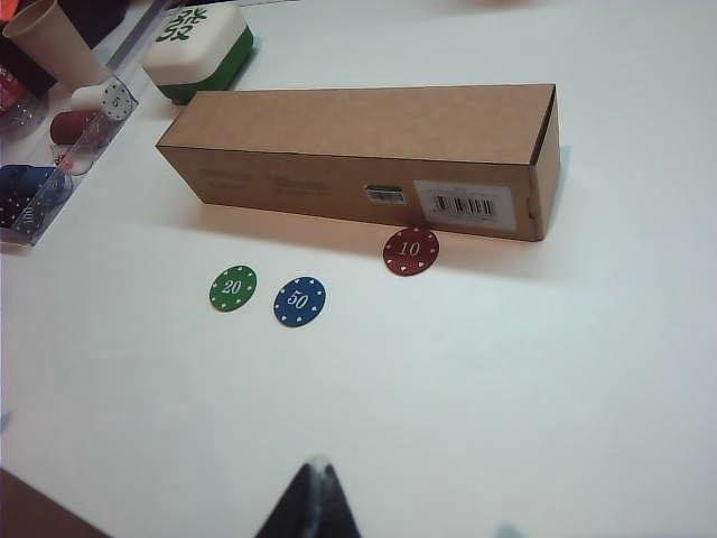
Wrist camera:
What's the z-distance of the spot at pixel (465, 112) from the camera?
30.7 centimetres

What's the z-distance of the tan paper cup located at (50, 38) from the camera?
61.2 centimetres

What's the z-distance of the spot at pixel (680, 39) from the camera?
37.1 centimetres

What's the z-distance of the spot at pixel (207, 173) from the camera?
40.6 centimetres

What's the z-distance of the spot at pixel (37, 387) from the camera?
39.5 centimetres

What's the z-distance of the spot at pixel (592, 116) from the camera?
36.0 centimetres

